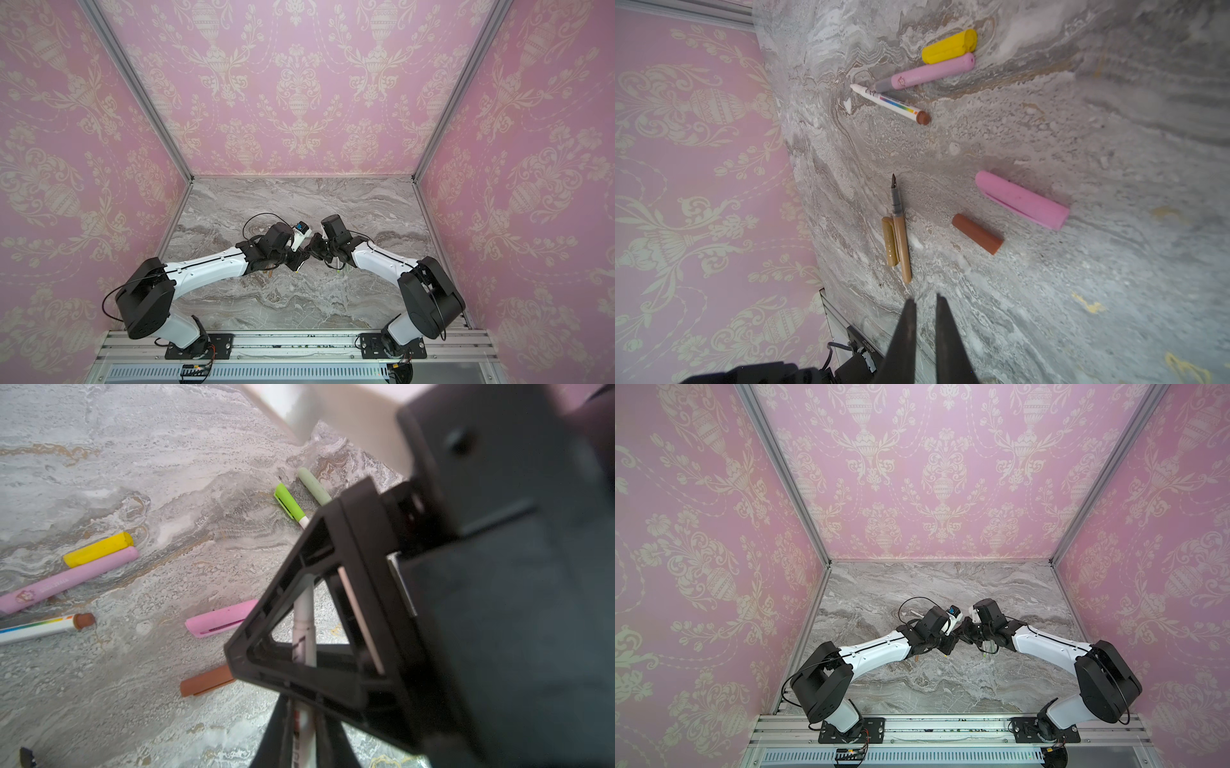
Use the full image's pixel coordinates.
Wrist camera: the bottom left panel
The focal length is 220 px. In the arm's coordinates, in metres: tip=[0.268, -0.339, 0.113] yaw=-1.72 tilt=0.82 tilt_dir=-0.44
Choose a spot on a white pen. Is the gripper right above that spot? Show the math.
White pen: at (304, 613)
Where the gripper would land: (303, 697)
Gap right in the picture ~ -0.005 m
Gap up in the picture ~ 0.032 m
Picture right, in the arm's axes = (cos(yaw), sin(yaw)) = (cos(-1.72), sin(-1.72)) = (-0.149, -0.989)
Picture up, in the arm's axes = (-sin(yaw), cos(yaw)) = (0.989, -0.149)
Move = gap right * picture right + gap up * picture up = -0.005 * (-0.149, -0.989) + 0.032 * (0.989, -0.149) = (0.032, 0.000) m
New position = tip + move = (0.268, -0.339) + (0.032, 0.000) = (0.300, -0.339) m
Distance to move = sqrt(0.032**2 + 0.000**2) = 0.032 m
Lined up (within 0.02 m)? 0.032 >= 0.02, so no
